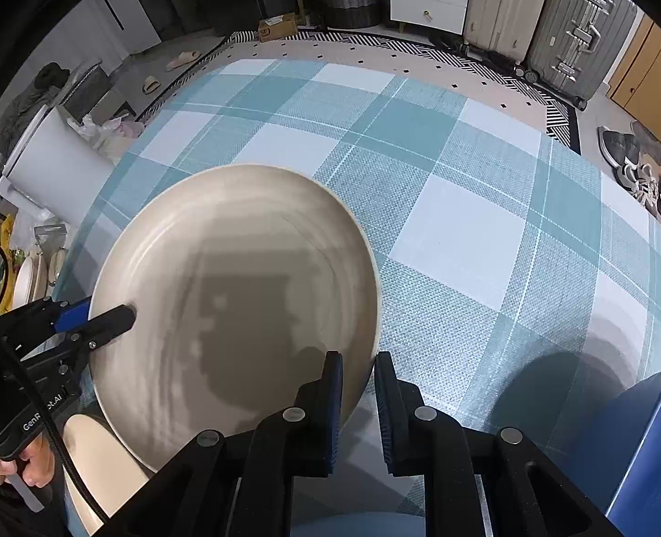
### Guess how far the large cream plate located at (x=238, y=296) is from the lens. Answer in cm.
17.9 cm.

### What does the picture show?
Black grippers are around a large cream plate above a table with a blue and white checked cloth, with suitcases and shoes on the floor beyond.

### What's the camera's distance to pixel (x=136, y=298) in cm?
18.4 cm.

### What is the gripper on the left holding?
A large cream plate

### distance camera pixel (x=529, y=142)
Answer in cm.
20.1 cm.

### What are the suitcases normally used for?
Carrying belongings when travelling

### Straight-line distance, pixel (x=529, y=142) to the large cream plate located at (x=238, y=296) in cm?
28.9 cm.

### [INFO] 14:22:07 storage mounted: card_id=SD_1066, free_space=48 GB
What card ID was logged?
The logged card ID is SD_1066.

